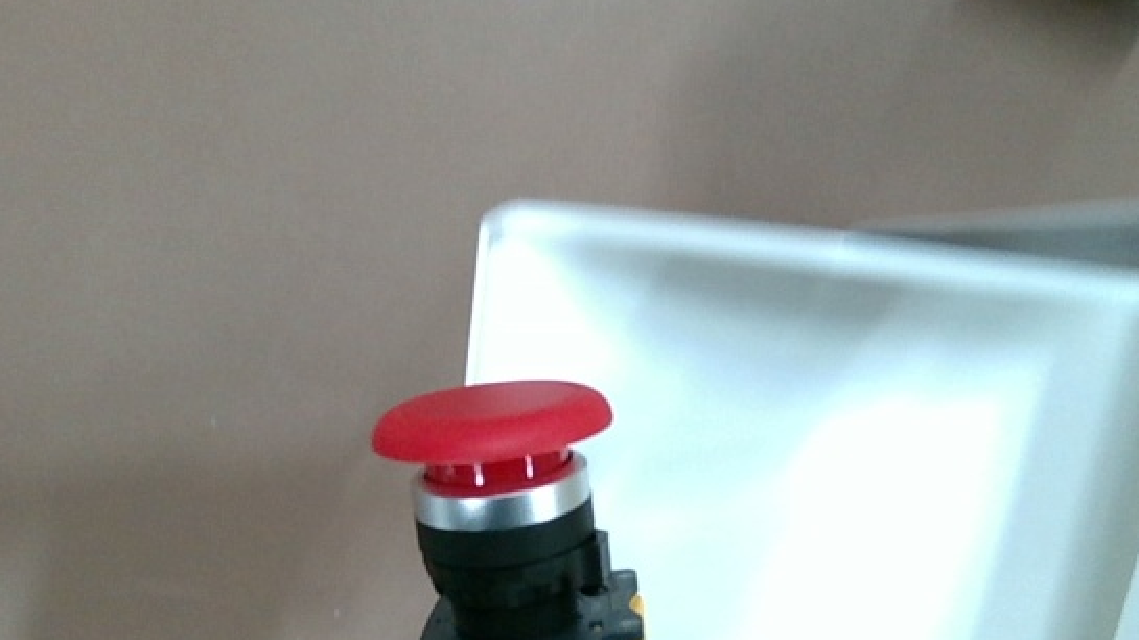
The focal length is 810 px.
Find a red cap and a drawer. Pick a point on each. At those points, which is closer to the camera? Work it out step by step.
Red cap: pixel (492, 421), depth ≈ 13.6 cm
Drawer: pixel (837, 519), depth ≈ 30.1 cm
Comparison: 13.6 < 30.1
Closer: red cap
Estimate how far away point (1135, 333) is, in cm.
28.9
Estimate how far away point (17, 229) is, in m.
0.356
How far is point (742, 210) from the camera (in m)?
0.362
